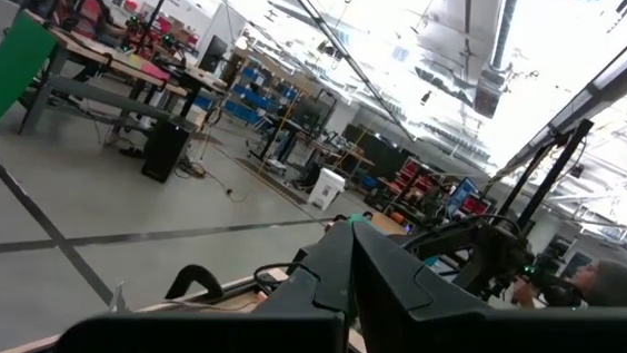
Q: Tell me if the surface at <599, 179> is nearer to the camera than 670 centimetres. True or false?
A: True.
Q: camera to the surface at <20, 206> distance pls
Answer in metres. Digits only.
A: 2.149
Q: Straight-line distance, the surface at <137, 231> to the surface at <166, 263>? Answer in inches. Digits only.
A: 14.8
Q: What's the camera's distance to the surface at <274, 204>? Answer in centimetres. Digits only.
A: 493.0
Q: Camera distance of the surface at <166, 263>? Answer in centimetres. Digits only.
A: 241.7
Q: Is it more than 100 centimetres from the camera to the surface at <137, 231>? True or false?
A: True.
